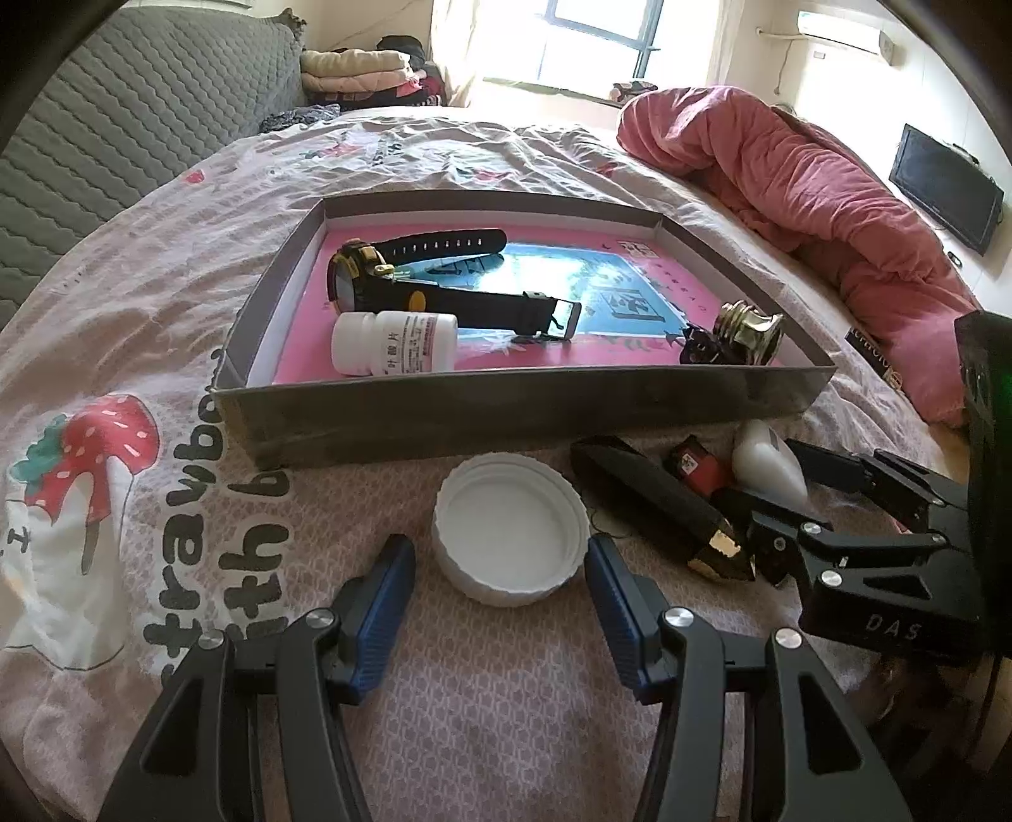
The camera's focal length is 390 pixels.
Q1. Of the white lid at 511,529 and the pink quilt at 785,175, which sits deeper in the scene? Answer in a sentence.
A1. Ranking the white lid at 511,529 and the pink quilt at 785,175 by depth, the farther comes out as the pink quilt.

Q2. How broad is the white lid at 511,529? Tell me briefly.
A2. The width of the white lid at 511,529 is 1.9 inches.

